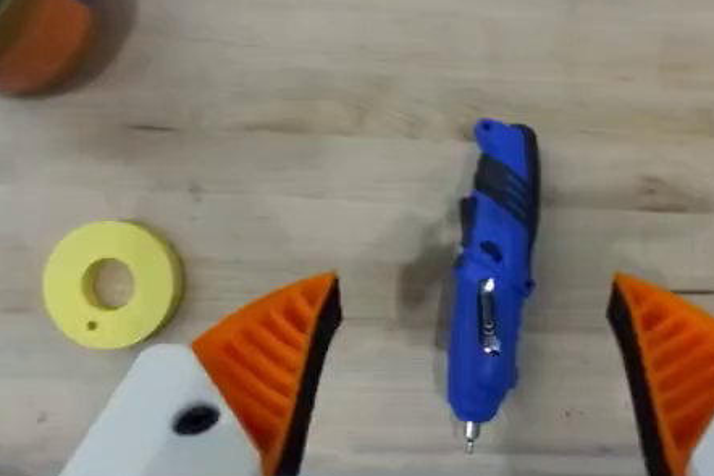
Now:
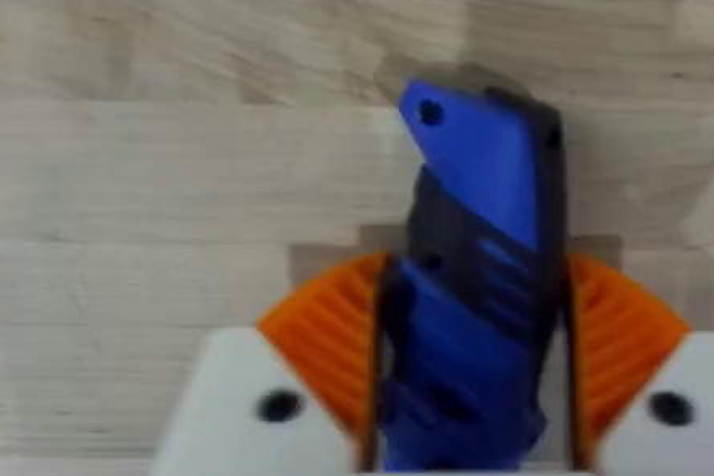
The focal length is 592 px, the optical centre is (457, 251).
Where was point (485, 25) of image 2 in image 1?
[499, 109]
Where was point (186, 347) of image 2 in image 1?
[353, 255]
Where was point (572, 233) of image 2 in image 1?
[541, 199]
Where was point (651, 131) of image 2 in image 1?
[572, 153]
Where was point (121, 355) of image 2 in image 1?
[320, 259]
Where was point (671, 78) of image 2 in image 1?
[578, 131]
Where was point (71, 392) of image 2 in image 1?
[290, 280]
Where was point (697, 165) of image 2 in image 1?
[595, 169]
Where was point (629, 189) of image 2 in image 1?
[565, 179]
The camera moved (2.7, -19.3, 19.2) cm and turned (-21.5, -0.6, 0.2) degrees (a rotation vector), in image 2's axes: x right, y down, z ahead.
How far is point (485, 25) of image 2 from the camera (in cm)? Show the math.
In image 1: (499, 109)
Lens distortion: small
Corrected for the turn = (499, 109) rotated by (21.5, 0.6, -0.2) degrees = (513, -164)
Parallax in y = -164 - 25 = -189 px
Pixels from centre = -164 - 251 = -415 px
Depth = (focal length * move down - pixels from centre * move ahead) / parallax = (592 * (-19.3) - (-415) * 19.2) / (-189) = (-11425.6 - (-7968)) / (-189) = -3457.6 / (-189) = 18.3 cm
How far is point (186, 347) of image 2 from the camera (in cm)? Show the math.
In image 1: (353, 255)
Lens distortion: small
Corrected for the turn = (353, 255) rotated by (21.5, 0.6, -0.2) degrees = (352, 23)
Parallax in y = 23 - 347 = -324 px
Pixels from centre = 23 - 251 = -228 px
Depth = (focal length * move down - pixels from centre * move ahead) / parallax = (592 * (-19.3) - (-228) * 19.2) / (-324) = (-11425.6 - (-4377.6)) / (-324) = -7048 / (-324) = 21.8 cm
